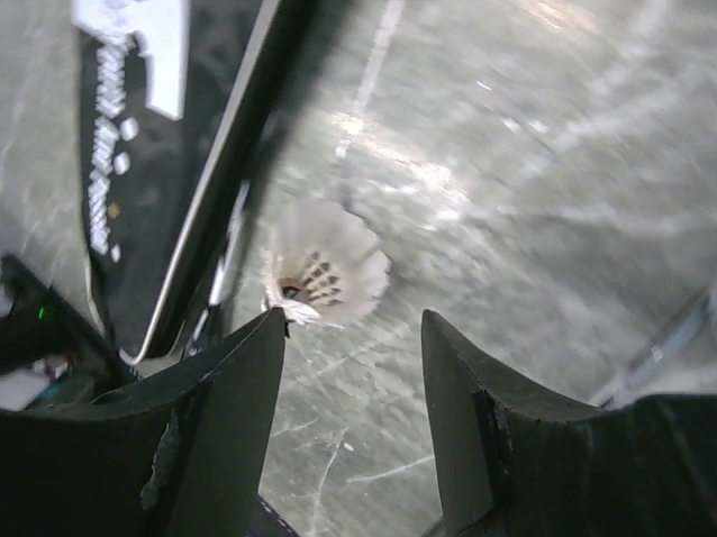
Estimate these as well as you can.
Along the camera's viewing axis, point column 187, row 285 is 298 millimetres out.
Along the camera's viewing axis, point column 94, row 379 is 473 millimetres out.
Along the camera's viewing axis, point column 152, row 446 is 61 millimetres out.
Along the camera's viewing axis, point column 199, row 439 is 77 millimetres out.
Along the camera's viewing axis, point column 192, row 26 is 222 millimetres out.
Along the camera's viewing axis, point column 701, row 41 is 139 millimetres out.
